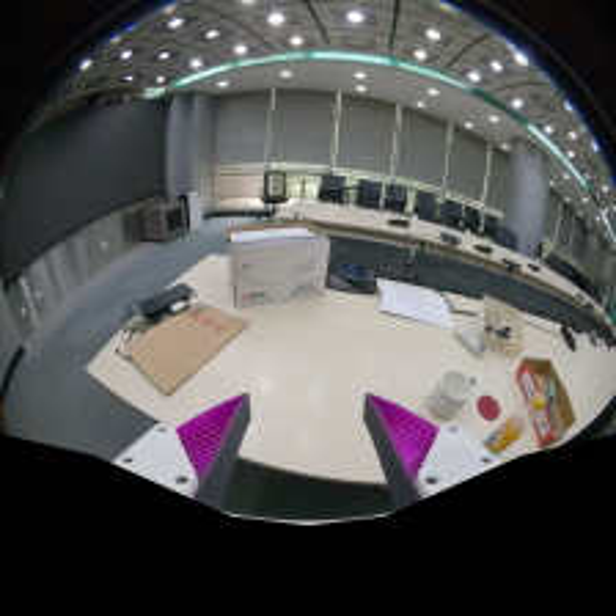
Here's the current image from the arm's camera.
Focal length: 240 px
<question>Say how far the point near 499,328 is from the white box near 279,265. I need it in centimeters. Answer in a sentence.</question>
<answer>Going straight from the point near 499,328 to the white box near 279,265 covers 81 centimetres.</answer>
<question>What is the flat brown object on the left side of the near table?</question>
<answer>It is a brown paper envelope or folder with red writing on it.</answer>
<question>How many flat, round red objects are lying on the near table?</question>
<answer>Just one</answer>
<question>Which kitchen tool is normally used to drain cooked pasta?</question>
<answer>A colander</answer>
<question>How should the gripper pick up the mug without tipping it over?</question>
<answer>Grip it gently around its sides or by the handle and keep it upright while lifting.</answer>
